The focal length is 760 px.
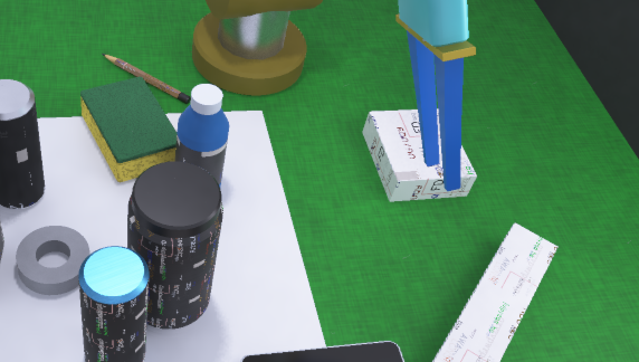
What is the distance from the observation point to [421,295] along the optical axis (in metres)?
0.78

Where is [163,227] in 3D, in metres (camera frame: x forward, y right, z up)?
(0.584, -0.121, -0.036)

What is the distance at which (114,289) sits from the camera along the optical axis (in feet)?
1.84

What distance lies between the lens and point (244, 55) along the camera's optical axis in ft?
3.00

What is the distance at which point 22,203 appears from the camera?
74.2cm

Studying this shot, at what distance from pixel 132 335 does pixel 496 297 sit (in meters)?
0.35

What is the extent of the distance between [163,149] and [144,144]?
0.067 ft

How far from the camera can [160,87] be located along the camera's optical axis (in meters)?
0.90

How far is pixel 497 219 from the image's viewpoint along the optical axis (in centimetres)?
87.0

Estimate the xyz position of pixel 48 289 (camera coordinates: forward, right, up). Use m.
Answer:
(0.688, -0.250, -0.101)

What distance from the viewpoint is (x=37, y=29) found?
0.93 metres

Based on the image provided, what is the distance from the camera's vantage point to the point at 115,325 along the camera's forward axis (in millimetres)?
580

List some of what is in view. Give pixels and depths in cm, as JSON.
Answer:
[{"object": "can", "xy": [114, 312], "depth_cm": 56.5}, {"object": "bottle", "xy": [203, 131], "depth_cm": 73.0}, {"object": "box", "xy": [488, 320], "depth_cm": 73.0}]

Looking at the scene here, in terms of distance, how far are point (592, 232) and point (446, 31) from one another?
0.46 meters
